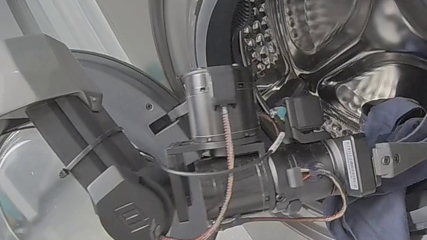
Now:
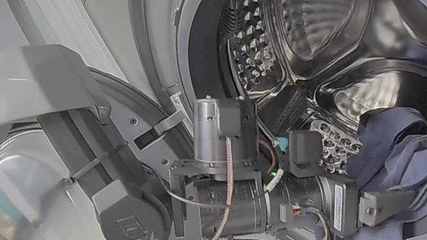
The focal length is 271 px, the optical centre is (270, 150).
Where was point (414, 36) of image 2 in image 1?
[413, 30]
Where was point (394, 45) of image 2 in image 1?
[393, 39]
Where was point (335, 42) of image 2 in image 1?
[337, 37]
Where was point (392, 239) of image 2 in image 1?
[397, 210]
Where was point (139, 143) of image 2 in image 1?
[153, 129]
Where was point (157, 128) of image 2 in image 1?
[170, 114]
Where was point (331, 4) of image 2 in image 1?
[333, 2]
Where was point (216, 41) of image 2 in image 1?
[230, 32]
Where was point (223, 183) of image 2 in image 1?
moved
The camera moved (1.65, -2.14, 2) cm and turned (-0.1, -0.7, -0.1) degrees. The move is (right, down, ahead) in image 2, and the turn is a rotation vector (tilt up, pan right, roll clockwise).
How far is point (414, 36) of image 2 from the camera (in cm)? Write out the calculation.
Same point in image 1: (413, 30)
Lens distortion: too large to triangulate
Depth ≈ 36.3 cm
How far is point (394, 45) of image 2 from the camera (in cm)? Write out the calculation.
Same point in image 1: (393, 39)
Lens distortion: too large to triangulate
Depth ≈ 39.8 cm
